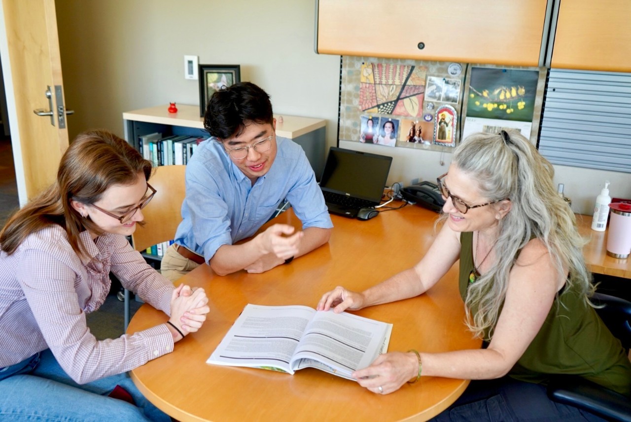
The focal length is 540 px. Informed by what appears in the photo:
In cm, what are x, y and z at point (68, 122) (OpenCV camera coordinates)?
(-153, -55, 334)

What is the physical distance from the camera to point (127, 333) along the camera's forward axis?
51.4 inches

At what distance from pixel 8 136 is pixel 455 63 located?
5728 millimetres

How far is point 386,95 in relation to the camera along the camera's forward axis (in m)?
2.54

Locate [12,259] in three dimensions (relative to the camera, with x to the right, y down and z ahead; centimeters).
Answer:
(-71, 11, 125)

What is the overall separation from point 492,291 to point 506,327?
0.13 metres

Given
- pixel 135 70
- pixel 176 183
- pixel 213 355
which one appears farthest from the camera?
pixel 135 70

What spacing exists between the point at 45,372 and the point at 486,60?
69.5 inches

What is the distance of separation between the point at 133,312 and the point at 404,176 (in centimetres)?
156

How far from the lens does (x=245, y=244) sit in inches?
62.0

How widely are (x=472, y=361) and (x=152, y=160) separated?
210 centimetres

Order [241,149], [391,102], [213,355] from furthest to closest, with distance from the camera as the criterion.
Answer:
[391,102]
[241,149]
[213,355]

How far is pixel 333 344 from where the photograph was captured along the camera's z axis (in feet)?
4.03

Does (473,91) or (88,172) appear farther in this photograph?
(473,91)

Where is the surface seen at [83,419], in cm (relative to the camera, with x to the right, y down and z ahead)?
(-52, 47, 120)

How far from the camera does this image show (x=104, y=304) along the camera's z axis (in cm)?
285

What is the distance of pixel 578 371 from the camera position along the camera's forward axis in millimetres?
1392

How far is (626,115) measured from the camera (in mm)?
2166

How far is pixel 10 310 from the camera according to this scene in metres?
1.29

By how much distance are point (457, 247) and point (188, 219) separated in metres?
0.90

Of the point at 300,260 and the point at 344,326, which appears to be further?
the point at 300,260

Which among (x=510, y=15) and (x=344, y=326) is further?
(x=510, y=15)

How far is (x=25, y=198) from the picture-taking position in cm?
300
